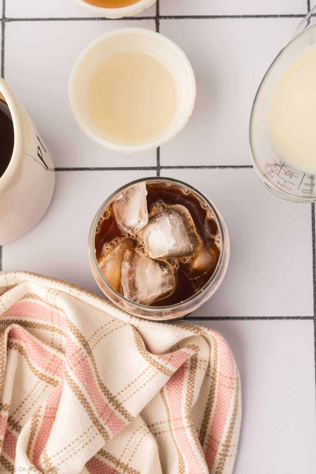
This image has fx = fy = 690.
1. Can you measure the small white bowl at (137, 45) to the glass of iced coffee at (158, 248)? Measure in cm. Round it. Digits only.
14
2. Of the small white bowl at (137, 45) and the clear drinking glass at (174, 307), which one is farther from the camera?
small white bowl
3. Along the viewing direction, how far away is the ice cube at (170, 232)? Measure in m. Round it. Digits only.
0.41
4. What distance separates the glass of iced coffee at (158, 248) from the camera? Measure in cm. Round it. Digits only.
41
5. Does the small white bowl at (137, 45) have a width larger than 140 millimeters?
no
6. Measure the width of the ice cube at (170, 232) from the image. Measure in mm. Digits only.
33
